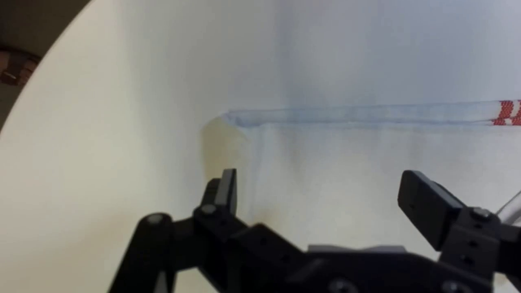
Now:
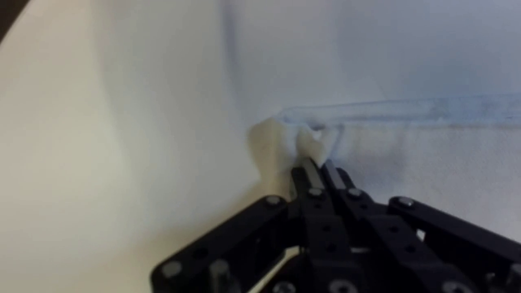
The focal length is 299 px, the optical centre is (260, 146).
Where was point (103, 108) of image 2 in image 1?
[118, 105]
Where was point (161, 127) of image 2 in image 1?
[161, 120]
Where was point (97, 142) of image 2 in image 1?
[113, 130]
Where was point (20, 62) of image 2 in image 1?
[58, 68]
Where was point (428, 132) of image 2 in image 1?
[356, 132]
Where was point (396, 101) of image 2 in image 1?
[334, 108]
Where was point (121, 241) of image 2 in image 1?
[129, 205]
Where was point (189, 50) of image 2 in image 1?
[183, 65]
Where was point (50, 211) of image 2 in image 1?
[76, 180]
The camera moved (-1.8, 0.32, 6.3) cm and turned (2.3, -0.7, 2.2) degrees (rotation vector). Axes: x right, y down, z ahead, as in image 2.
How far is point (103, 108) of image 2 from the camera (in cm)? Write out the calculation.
Match in image 1: (118, 105)
Lens distortion: small
Without the rotation = (118, 105) rotated by (-2.3, 0.7, -2.2) degrees = (122, 123)
Parallax in x = 122 - 103 = 19 px
Pixels from centre = 122 - 260 = -138 px
Depth = (focal length * move right - pixels from centre * move ahead) / parallax = (299 * (-1.8) - (-138) * 6.3) / 19 = (-538.2 - (-869.4)) / 19 = 331.2 / 19 = 17.4 cm
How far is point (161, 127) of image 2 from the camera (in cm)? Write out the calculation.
Match in image 1: (161, 120)
Lens distortion: small
Without the rotation = (161, 120) rotated by (-2.3, 0.7, -2.2) degrees = (165, 136)
Parallax in y = 136 - 127 = 9 px, too small to triangulate
Estimated depth ≈ 17.6 cm
